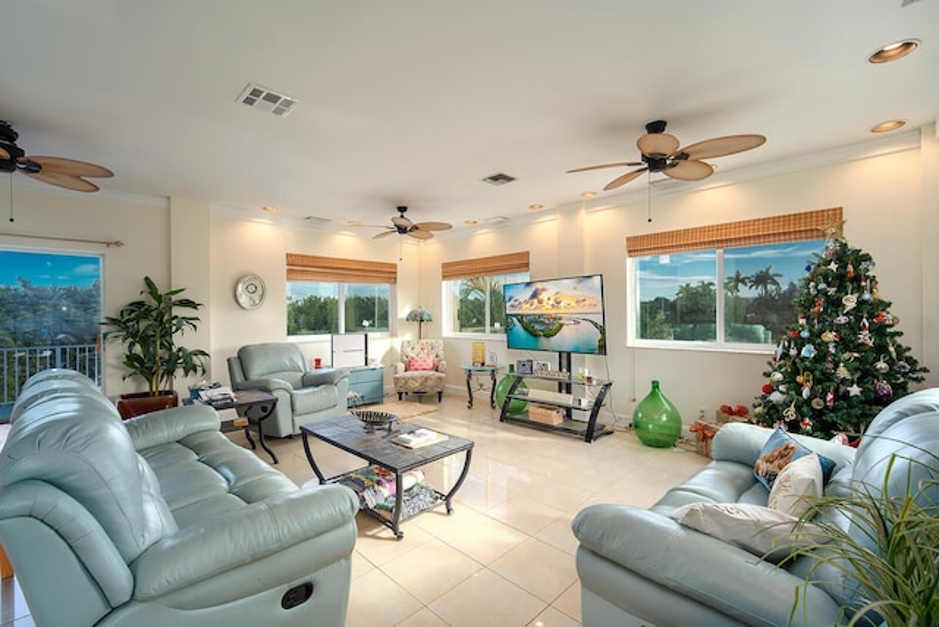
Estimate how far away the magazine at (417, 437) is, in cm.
284.4
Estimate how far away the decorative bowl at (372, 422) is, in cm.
314.0
